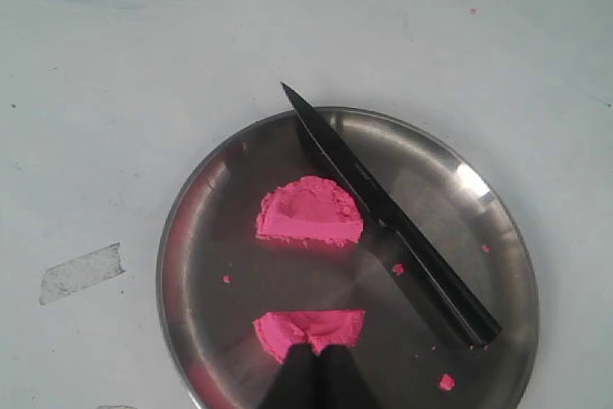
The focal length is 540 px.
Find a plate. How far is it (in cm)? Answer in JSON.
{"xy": [222, 277], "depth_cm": 35.5}
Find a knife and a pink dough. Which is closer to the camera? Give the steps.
Knife: at (472, 321), depth ≈ 37.4 cm
Pink dough: at (280, 330), depth ≈ 32.4 cm
Comparison: 32.4 < 37.4
Answer: pink dough
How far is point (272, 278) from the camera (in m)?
0.363
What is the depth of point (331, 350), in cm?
11.2
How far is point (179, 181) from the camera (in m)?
0.373
